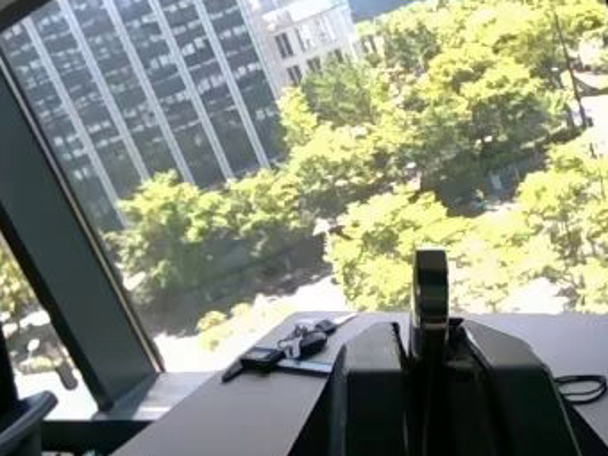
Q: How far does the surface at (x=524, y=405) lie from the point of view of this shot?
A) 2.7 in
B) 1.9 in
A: A
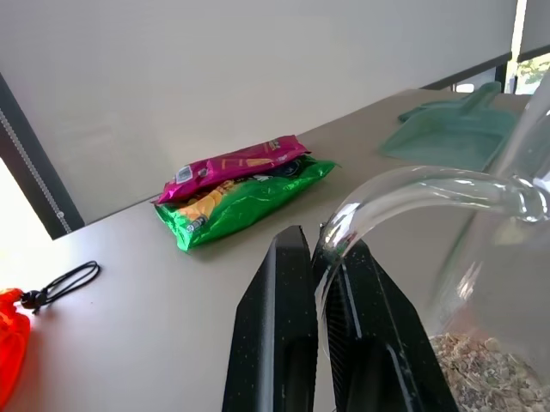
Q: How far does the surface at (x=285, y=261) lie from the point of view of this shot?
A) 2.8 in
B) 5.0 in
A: A
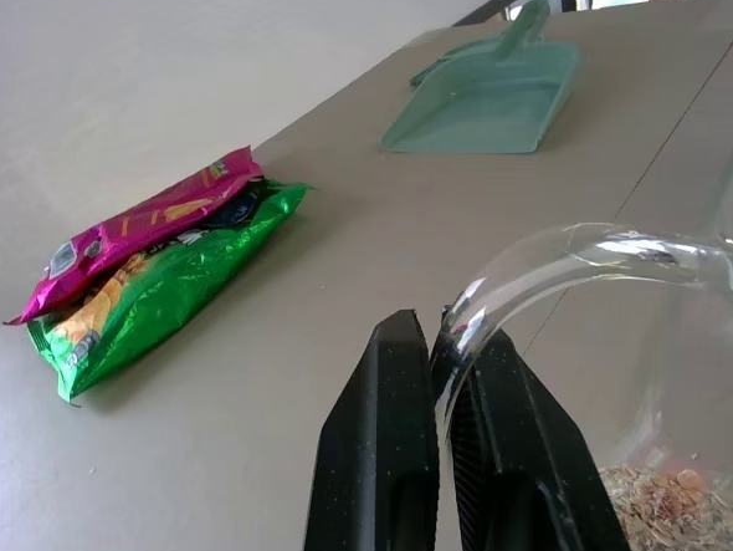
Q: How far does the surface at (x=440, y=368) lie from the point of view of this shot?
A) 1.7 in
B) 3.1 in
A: B
